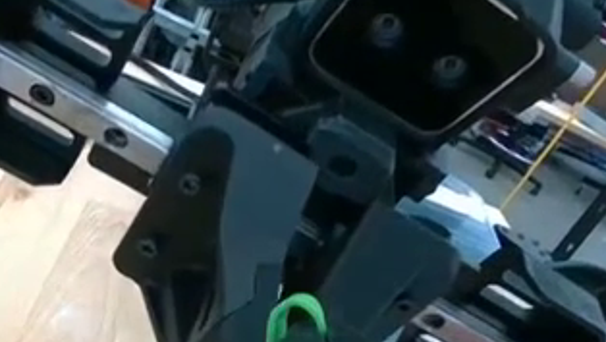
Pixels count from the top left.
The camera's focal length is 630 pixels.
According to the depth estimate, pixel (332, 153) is 165 millimetres from the camera.
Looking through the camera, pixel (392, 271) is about 154 millimetres away.
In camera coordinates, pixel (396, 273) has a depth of 154 millimetres.
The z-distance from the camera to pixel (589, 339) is 179 millimetres.
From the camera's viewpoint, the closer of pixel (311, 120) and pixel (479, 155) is pixel (311, 120).
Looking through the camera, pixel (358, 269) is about 152 millimetres away.
